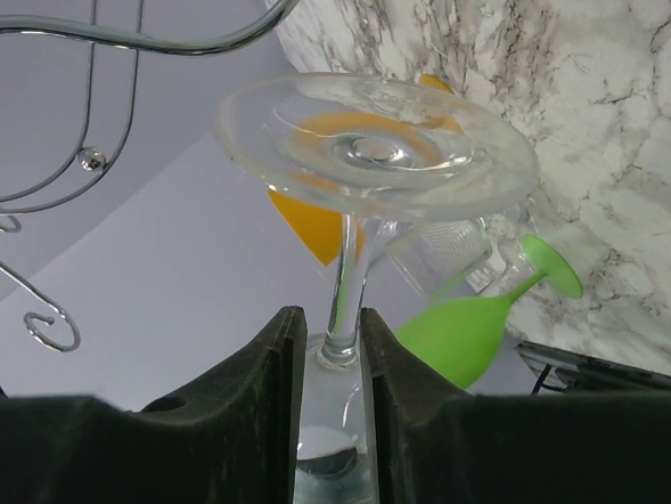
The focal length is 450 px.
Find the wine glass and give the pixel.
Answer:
[373,151]

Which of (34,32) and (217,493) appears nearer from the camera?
(217,493)

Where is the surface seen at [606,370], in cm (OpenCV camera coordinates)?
(29.4, 12.8, 47.0)

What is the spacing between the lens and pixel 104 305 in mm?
963

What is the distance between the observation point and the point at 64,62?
64.2 centimetres

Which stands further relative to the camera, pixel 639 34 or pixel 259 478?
pixel 639 34

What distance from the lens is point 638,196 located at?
23.4 cm

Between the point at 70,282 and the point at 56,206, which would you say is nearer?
the point at 56,206

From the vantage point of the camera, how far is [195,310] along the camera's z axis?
3.061ft

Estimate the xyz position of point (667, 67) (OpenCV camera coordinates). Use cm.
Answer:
(12.9, -7.2, 16.9)

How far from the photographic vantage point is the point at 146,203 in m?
0.982

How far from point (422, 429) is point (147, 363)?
996 mm

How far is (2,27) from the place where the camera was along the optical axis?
21.5 centimetres

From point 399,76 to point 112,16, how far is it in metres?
0.454

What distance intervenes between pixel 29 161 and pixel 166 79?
10.41 inches

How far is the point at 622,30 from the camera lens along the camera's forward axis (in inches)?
6.92

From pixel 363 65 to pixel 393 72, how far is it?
8.0cm

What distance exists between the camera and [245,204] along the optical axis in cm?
94.9
